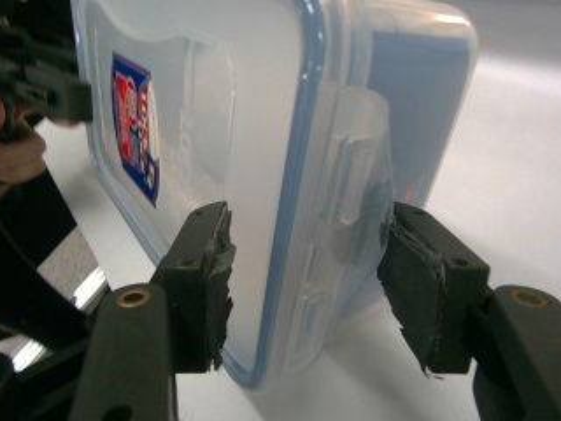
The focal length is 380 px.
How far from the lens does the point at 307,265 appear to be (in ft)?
0.327

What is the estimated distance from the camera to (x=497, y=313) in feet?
0.218

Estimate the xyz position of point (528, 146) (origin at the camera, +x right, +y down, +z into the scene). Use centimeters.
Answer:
(11.4, -2.9, 17.6)

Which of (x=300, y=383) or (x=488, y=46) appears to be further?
(x=488, y=46)

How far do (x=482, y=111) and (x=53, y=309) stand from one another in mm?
519

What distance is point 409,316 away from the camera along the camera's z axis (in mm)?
88

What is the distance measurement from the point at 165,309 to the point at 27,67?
22.6 cm

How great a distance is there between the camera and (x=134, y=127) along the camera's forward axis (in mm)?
198

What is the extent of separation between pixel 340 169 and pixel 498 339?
4.6 cm

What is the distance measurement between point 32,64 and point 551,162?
0.300 metres

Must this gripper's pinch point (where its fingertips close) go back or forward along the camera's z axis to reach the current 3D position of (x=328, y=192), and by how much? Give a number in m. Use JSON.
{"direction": "back", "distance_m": 0.021}

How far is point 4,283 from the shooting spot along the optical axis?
42.7 cm

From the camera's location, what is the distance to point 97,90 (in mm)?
223

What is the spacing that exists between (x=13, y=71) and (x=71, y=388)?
22.5 centimetres

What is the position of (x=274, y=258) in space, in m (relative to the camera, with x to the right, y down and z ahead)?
(-0.002, 0.012, 0.095)

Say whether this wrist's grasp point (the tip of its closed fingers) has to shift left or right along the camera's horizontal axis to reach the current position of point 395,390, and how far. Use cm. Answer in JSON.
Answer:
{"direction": "right", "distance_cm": 3.8}

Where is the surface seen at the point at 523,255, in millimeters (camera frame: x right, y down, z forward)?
(97, 18, 153)

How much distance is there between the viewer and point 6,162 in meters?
0.274

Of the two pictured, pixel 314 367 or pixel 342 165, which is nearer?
pixel 342 165

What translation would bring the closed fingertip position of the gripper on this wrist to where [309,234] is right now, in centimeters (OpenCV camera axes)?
(0.1, -0.1, -1.9)

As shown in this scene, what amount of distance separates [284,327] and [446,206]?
0.355 feet

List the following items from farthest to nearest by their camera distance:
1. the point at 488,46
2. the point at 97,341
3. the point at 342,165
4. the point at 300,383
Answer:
the point at 488,46 > the point at 300,383 > the point at 342,165 > the point at 97,341

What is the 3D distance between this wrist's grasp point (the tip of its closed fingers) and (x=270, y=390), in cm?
9.6

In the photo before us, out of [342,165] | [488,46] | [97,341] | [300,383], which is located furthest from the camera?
[488,46]

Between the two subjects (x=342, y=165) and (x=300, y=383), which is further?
(x=300, y=383)

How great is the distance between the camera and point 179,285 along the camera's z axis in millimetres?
70

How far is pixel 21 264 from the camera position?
17.60 inches
